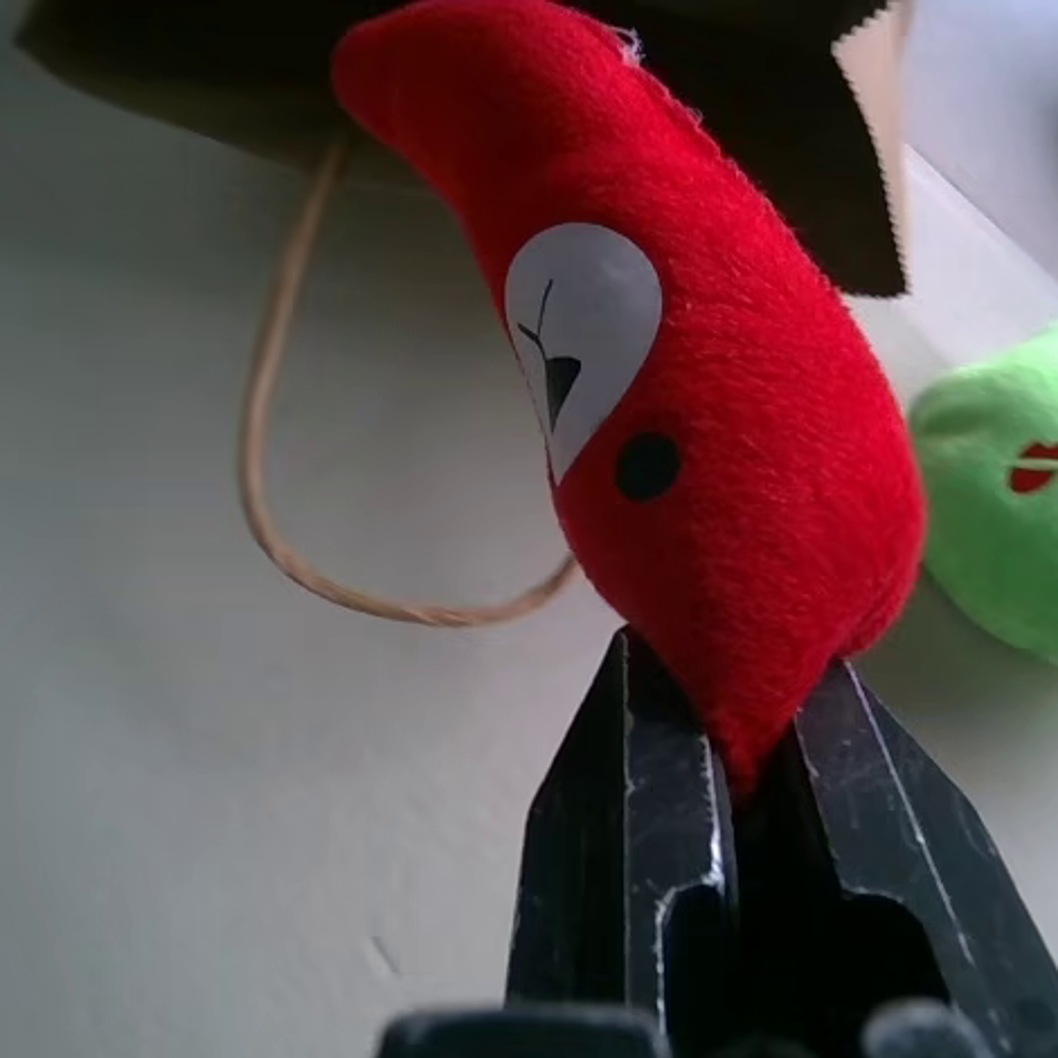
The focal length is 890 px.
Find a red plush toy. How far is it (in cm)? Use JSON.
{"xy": [739, 500], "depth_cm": 7.3}
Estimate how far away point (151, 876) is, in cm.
16.9
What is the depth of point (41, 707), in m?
0.178
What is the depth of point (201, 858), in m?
0.172
